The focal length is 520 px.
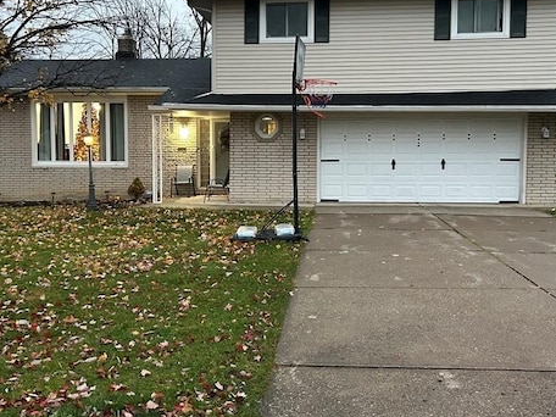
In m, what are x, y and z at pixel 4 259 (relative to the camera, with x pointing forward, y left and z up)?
(6.96, 3.65, -0.67)

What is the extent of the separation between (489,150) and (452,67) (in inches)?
82.5

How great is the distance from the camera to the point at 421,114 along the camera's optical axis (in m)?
12.0

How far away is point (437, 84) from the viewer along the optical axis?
39.7 ft

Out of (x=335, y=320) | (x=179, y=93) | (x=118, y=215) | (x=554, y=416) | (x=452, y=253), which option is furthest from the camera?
(x=179, y=93)

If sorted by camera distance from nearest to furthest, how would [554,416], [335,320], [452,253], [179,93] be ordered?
[554,416] → [335,320] → [452,253] → [179,93]

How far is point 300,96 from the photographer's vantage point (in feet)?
38.1

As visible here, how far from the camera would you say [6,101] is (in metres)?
11.1

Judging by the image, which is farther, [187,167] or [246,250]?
[187,167]

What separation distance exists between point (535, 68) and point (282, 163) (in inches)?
245

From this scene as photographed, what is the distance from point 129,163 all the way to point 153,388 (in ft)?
39.4

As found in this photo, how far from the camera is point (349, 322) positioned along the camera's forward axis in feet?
14.7

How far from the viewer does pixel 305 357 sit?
3746 millimetres

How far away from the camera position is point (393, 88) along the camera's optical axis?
479 inches

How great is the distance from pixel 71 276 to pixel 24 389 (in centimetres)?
291

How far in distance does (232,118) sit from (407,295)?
7815mm

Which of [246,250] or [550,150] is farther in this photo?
[550,150]

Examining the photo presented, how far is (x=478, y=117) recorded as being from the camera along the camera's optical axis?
39.0 ft

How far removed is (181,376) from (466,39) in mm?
10967

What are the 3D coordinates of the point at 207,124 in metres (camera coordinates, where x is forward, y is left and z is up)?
(14.98, 2.03, 2.42)

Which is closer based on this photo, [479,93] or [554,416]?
[554,416]

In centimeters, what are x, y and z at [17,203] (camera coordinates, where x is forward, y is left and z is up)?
(1434, 718, 16)

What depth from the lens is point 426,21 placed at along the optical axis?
11.9 metres
